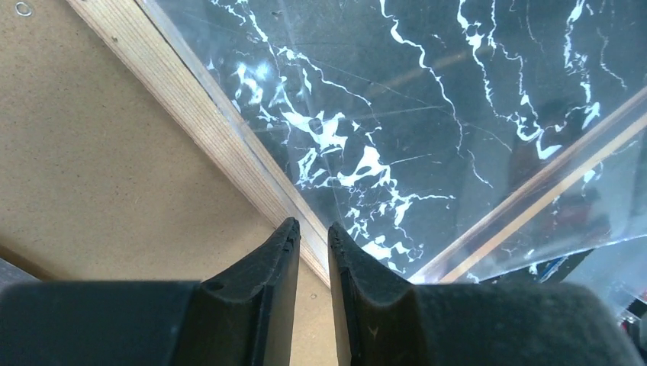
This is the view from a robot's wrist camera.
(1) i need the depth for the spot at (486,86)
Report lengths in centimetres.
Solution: Maybe 19.9 centimetres.
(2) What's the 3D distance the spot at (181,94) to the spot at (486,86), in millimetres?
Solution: About 174 millimetres apart.
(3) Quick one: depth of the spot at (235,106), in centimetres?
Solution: 14.2 centimetres from the camera.
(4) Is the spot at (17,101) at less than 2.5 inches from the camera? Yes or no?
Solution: no
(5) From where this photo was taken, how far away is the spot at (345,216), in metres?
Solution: It's about 0.201 metres away.
